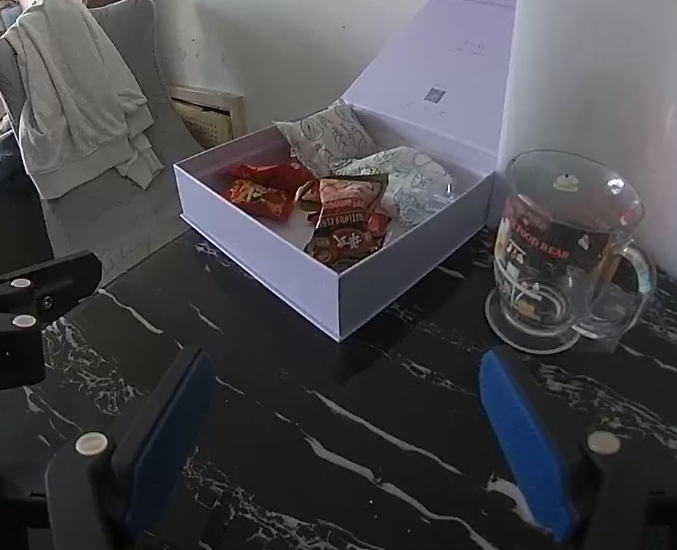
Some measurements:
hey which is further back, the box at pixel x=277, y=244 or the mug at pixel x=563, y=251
The box.
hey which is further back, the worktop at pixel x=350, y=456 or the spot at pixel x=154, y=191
The spot at pixel x=154, y=191.
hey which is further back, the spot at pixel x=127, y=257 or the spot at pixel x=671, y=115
The spot at pixel x=127, y=257.
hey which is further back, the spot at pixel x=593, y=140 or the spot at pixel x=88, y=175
The spot at pixel x=88, y=175.
